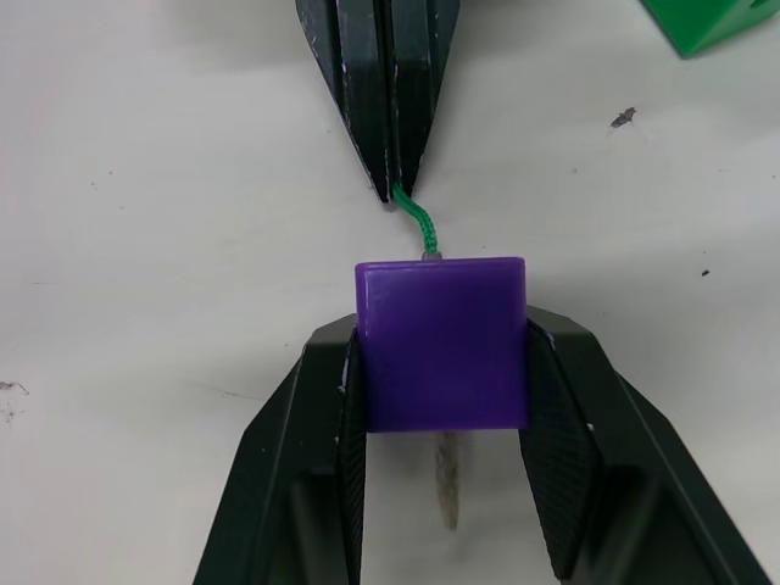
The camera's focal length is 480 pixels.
Operator: The lime green block @ (695,24) should sit in the middle of the final image. Adding canvas is not allowed, only trimming: which side, left or right?
Robot: left
Operator: If the lime green block @ (695,24) should be pushed toward the purple block @ (440,322), do the fingers go on its right or left side in the camera image?
Robot: right
